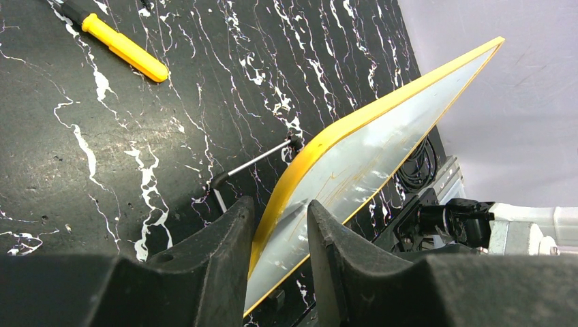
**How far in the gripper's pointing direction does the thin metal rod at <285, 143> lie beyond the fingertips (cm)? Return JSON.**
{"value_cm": 21.3}

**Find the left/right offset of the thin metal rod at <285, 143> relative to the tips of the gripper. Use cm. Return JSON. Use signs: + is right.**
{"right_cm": 0.5}

